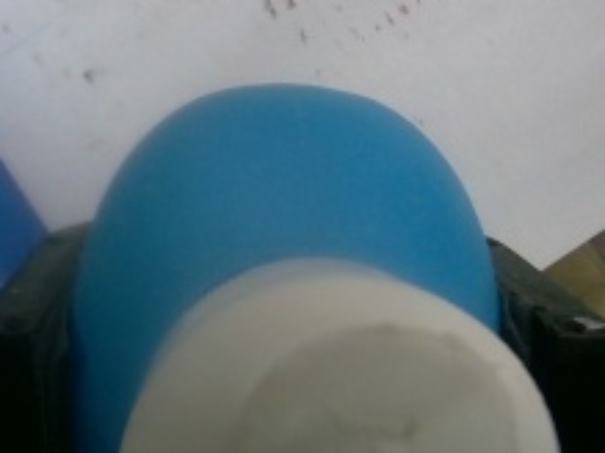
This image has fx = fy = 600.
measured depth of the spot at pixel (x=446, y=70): 39 centimeters
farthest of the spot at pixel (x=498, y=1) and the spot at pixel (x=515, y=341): The spot at pixel (x=498, y=1)
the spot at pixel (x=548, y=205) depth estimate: 40 centimeters
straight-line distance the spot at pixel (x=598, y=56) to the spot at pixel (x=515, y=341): 37 centimeters
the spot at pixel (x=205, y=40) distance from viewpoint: 36 centimeters
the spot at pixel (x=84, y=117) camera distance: 35 centimeters
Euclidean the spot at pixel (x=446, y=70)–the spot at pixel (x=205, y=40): 15 centimeters
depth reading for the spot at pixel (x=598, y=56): 40 centimeters
